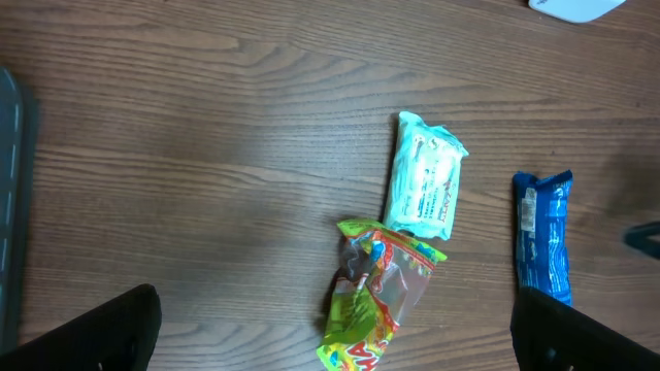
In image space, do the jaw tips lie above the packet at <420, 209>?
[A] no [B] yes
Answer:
[A]
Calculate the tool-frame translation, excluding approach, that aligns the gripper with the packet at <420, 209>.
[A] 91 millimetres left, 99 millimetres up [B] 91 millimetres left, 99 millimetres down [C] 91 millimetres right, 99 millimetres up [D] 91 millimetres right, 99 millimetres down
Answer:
[D]
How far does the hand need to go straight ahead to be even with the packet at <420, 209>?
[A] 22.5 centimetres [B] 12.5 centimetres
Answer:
[A]
